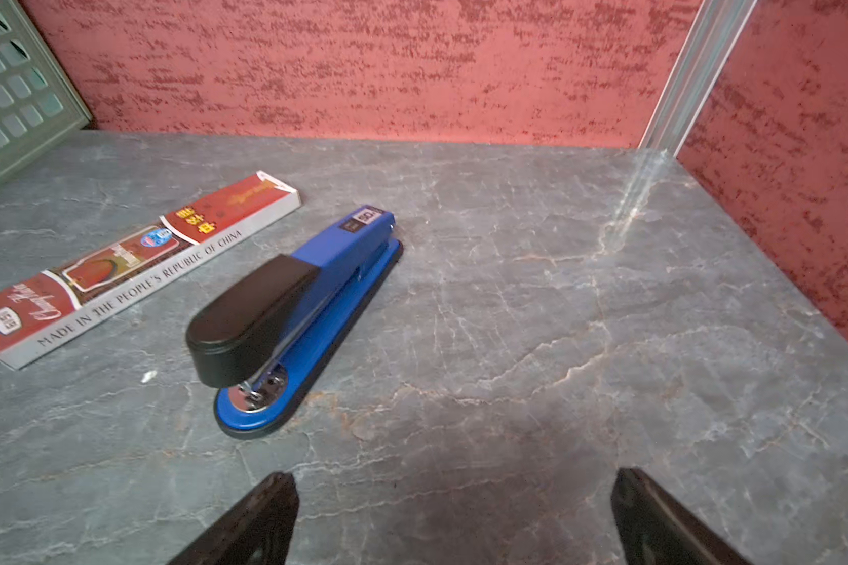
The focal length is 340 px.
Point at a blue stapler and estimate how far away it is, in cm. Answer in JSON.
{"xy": [265, 337], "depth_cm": 15.4}
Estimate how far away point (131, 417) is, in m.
0.18
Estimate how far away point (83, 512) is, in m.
0.15
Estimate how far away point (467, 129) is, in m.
0.42
